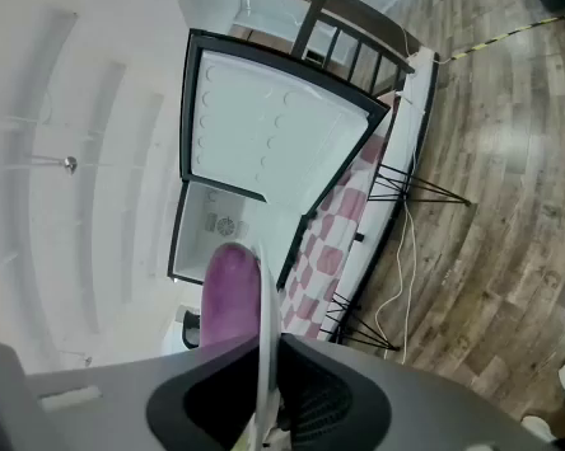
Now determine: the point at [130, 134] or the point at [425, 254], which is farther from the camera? the point at [130, 134]
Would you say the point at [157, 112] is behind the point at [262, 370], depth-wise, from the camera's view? yep
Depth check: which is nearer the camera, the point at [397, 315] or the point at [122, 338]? the point at [397, 315]
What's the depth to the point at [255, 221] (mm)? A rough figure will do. roughly 950 mm
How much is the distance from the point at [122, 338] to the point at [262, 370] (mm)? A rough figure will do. roughly 5056 mm
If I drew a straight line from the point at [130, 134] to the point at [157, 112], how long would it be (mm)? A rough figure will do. roughly 837 mm
